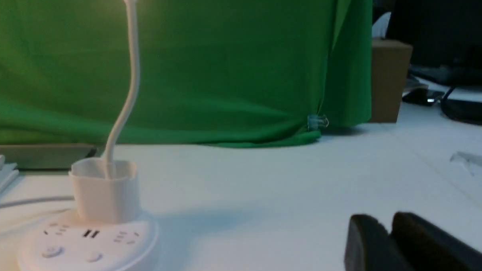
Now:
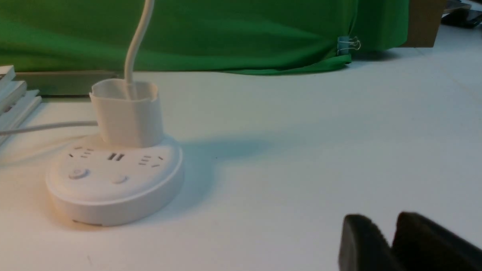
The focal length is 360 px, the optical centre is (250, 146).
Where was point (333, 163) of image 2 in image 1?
[306, 237]
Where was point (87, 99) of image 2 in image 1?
[66, 173]
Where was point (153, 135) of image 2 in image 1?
[130, 211]
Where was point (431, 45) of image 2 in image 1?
[394, 121]
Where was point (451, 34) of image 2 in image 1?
[412, 110]
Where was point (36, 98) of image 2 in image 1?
[13, 172]
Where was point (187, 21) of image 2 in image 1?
[168, 99]
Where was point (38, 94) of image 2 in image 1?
[15, 167]
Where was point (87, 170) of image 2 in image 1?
[62, 248]
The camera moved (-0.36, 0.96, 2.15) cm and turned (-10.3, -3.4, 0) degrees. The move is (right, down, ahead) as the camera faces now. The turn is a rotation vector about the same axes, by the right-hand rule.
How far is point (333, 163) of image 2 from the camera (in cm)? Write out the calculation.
In image 1: (306, 237)
Lens distortion: small
Corrected for the turn = (306, 237) rotated by (10.3, 3.4, 0) degrees = (326, 171)
Parallax in y = 171 - 163 = 8 px, too small to triangulate
Depth: about 41.0 cm
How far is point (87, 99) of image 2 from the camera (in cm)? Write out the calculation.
In image 1: (66, 173)
Lens distortion: small
Corrected for the turn = (66, 173) rotated by (10.3, 3.4, 0) degrees = (92, 108)
Parallax in y = 108 - 99 = 9 px, too small to triangulate
Depth: about 53.9 cm
